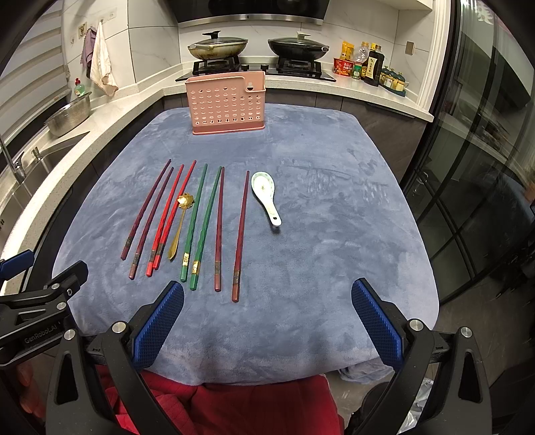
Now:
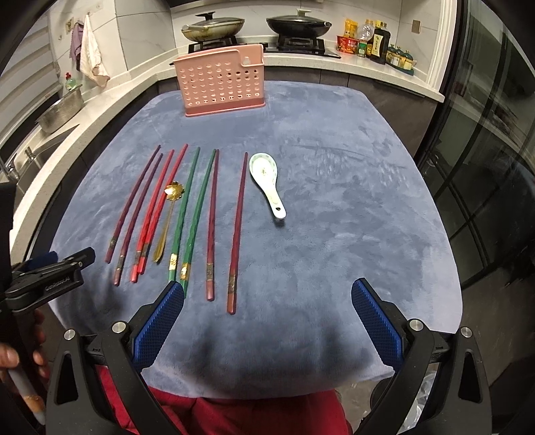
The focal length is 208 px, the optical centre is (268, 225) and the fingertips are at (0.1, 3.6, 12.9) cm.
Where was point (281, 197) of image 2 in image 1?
[277, 209]
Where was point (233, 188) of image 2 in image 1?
[237, 201]
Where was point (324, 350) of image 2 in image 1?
[312, 333]
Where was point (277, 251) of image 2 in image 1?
[273, 253]
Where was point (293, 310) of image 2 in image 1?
[286, 300]
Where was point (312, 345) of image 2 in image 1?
[302, 328]
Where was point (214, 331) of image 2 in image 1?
[219, 316]
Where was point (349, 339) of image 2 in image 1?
[332, 325]
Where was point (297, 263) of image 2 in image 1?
[289, 262]
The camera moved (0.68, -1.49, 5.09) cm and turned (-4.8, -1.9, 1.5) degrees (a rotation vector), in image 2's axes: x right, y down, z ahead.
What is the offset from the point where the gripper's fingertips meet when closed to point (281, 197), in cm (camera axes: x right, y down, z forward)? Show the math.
Match in image 1: (277, 209)
Lens distortion: small
Without the rotation = (277, 209) rotated by (4.8, 1.9, -1.5) degrees = (283, 191)
Shift in y = 191 - 197 = -6 px, too small to triangulate
Depth by eye ~ 27.0 cm
Right of the camera = (x - centre x) * depth / focal length = (281 - 268) * 27.0 / 208 = 1.7 cm
Down from the camera = (y - centre y) * depth / focal length = (197 - 225) * 27.0 / 208 = -3.6 cm
Offset = (right, down, depth) - fingertips = (1.7, -3.6, 27.0) - (0.1, 3.6, 12.9) = (1.6, -7.2, 14.1) cm
Would closing now pinch that exact spot? no
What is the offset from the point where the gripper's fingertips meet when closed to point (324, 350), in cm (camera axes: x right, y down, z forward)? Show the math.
Match in image 1: (312, 333)
Lens distortion: too large to triangulate
Depth by eye ~ 16.6 cm
Right of the camera ~ 5.2 cm
Down from the camera ~ 11.9 cm
Offset = (right, down, depth) - fingertips = (5.2, 11.9, 16.6) - (0.1, 3.6, 12.9) = (5.1, 8.3, 3.7) cm
Would closing now pinch that exact spot? no
